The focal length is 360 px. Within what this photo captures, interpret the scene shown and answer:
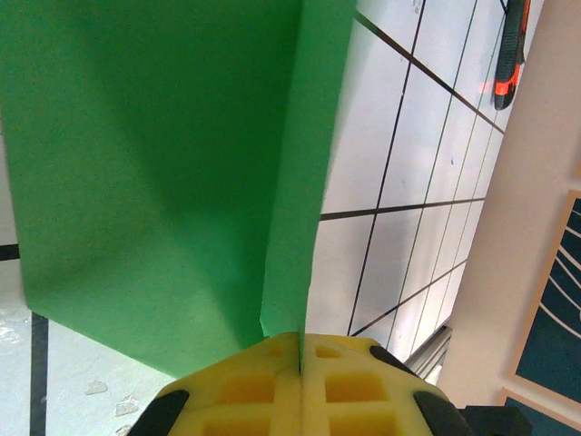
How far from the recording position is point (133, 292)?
11.5cm

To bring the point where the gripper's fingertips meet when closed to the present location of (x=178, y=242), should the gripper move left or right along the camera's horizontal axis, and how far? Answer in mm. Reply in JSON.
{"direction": "left", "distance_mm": 39}

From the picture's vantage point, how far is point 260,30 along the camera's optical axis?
12.4 cm

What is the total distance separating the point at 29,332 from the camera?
95mm

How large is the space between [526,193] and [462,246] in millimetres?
158

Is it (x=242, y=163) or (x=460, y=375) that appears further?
(x=460, y=375)

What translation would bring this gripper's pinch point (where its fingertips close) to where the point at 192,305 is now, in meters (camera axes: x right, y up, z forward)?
(-0.038, 0.002, 0.041)

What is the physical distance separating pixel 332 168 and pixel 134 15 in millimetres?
119

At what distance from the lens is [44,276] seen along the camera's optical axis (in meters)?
0.094

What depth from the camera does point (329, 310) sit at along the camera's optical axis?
0.771 feet

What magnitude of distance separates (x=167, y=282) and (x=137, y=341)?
0.023 metres

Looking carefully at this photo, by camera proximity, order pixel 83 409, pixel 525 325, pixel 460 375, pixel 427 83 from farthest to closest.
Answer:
pixel 460 375, pixel 525 325, pixel 427 83, pixel 83 409

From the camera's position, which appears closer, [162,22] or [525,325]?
[162,22]

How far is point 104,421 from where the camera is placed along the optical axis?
0.400 feet

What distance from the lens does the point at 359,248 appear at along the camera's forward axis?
243mm

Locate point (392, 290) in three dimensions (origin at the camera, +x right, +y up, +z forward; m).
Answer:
(0.093, -0.063, 0.323)

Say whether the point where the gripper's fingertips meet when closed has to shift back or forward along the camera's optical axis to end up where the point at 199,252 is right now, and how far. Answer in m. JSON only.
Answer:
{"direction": "forward", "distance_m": 0.036}

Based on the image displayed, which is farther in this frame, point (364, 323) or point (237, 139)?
point (364, 323)

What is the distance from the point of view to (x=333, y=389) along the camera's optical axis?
71 mm

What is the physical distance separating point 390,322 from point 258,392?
303 millimetres

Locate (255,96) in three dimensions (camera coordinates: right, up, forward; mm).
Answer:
(-12, 45, 131)

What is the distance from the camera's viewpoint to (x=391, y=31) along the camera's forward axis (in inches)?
7.82

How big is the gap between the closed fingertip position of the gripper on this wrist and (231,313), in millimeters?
63

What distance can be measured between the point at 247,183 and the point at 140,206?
43 millimetres

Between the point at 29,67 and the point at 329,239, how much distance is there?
0.159 meters

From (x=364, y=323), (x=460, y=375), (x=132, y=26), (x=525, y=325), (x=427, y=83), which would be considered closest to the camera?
(x=132, y=26)

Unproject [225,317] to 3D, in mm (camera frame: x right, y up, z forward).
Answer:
(-26, -40, 149)
